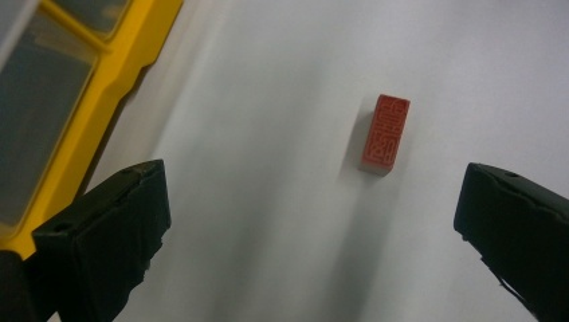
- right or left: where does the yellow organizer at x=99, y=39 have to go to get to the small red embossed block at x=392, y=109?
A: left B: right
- B
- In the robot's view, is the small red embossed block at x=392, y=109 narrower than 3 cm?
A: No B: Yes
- B
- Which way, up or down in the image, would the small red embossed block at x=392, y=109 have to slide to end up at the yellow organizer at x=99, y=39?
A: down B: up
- B
